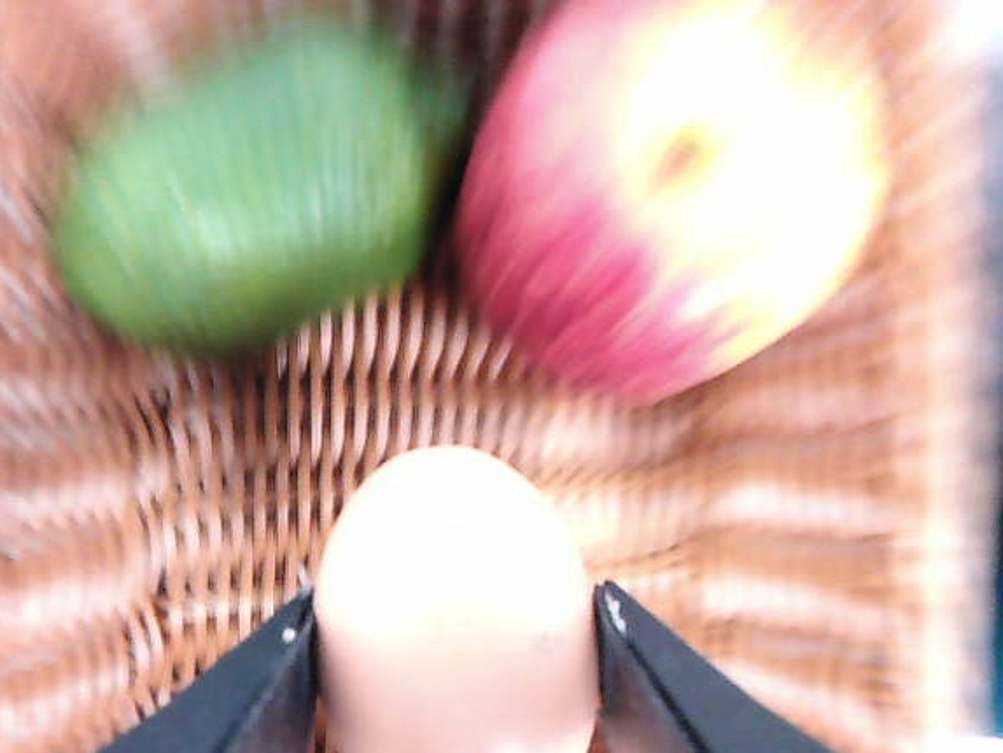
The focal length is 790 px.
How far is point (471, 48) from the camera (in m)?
0.171
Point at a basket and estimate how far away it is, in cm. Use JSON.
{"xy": [105, 506], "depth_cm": 17.2}
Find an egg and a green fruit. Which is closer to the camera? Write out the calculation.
Egg: at (455, 617), depth ≈ 10.1 cm
Green fruit: at (235, 209), depth ≈ 13.6 cm
Depths: 10.1 < 13.6
Closer: egg
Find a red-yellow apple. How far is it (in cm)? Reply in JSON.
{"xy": [678, 175], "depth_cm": 12.8}
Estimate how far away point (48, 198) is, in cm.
15.8
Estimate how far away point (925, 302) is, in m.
0.149
